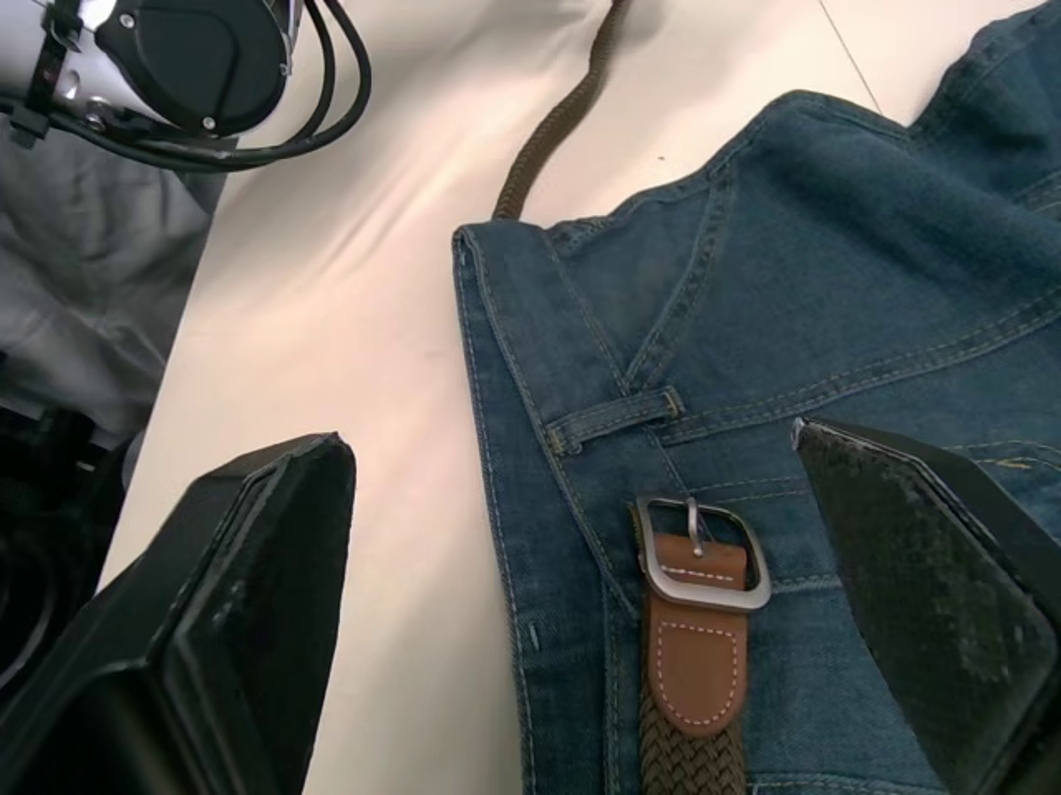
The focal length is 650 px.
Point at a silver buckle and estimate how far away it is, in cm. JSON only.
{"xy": [680, 592], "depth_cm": 19.4}
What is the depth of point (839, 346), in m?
0.266
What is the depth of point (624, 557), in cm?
22.5
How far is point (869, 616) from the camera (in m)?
0.083
